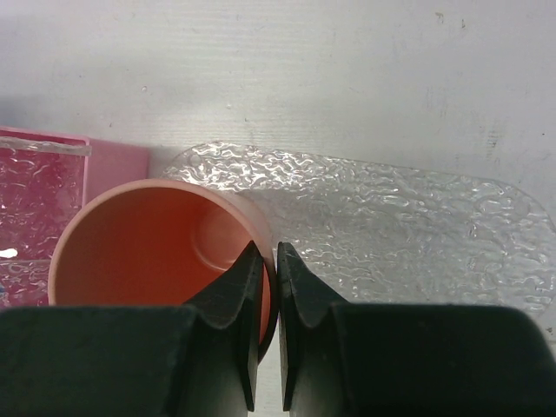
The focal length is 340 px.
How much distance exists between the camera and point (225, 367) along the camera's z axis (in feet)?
0.176

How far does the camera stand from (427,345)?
31 mm

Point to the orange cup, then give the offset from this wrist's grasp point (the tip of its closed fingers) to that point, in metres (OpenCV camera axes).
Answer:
[148, 242], offset (-0.062, -0.001, 0.024)

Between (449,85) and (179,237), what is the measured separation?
0.202 metres

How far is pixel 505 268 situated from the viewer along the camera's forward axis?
0.234 m

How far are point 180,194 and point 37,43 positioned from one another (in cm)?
20.6

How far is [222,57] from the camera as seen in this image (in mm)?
245

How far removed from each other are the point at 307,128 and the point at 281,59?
0.052m

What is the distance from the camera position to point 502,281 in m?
0.235

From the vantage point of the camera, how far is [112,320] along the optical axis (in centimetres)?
3.3

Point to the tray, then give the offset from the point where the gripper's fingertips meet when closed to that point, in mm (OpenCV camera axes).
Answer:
(417, 226), offset (102, -5, 89)

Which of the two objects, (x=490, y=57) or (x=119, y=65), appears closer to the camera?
(x=490, y=57)

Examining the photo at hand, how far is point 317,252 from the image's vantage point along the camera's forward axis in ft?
0.818

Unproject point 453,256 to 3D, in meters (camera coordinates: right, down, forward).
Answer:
(0.124, 0.034, 0.237)

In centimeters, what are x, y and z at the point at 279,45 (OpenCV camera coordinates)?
(0.2, -11.4, 24.0)

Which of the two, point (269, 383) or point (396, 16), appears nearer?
point (396, 16)

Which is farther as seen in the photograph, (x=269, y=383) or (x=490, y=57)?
(x=269, y=383)

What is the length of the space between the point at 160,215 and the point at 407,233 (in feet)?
0.545

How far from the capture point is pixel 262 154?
0.811ft
